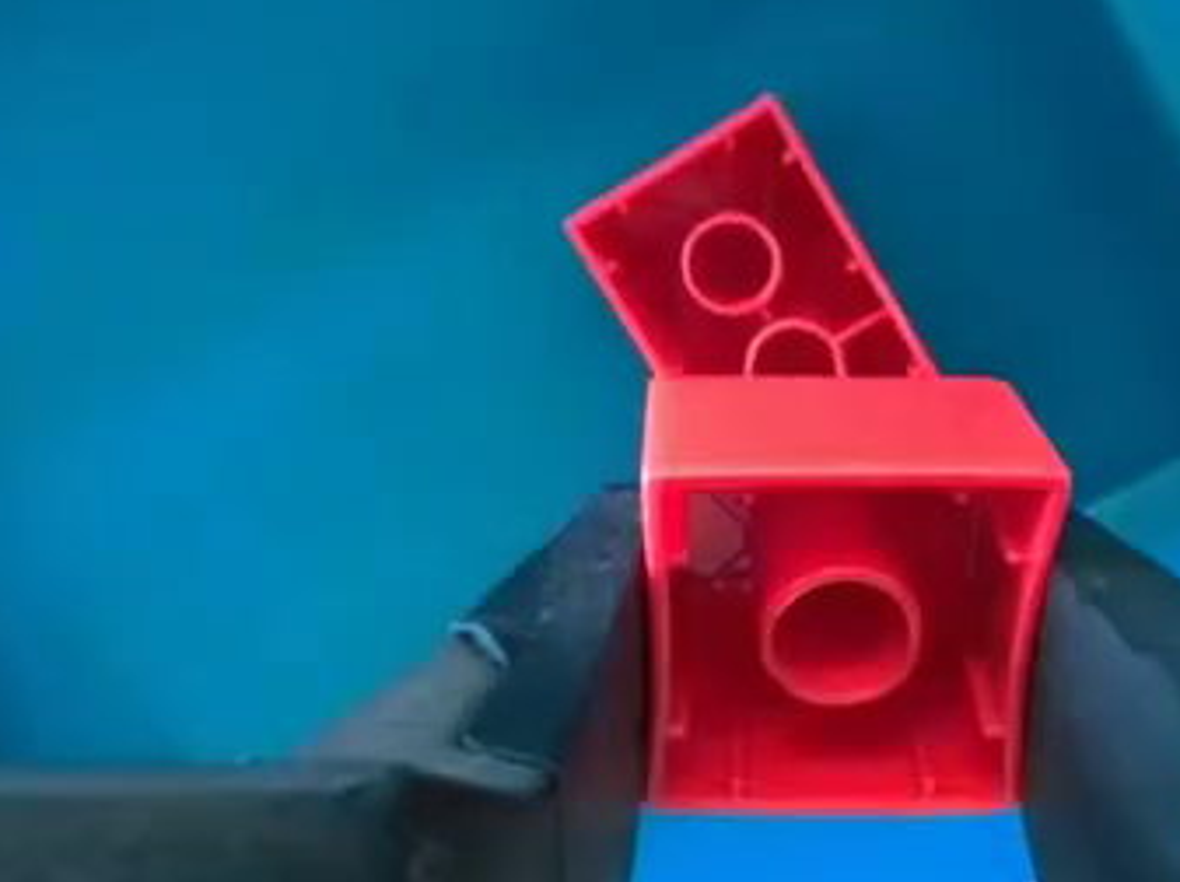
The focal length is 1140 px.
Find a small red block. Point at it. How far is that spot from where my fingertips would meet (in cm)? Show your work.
Where the fingertips would meet: at (823, 547), depth ≈ 11.0 cm
Small red block: at (908, 544), depth ≈ 9.4 cm
Ahead = object depth - fingertip depth = 9.4 - 11.0 = -1.6 cm
Right of the fingertips ≈ 0.6 cm
Down from the fingertips ≈ -0.3 cm
Straight-line distance = √(ahead² + right² + down²) = √((-1.6)² + 0.6² + (-0.3)²) = 1.7 cm
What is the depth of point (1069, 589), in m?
0.083
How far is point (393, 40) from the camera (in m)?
0.171
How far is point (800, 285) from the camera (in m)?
0.150
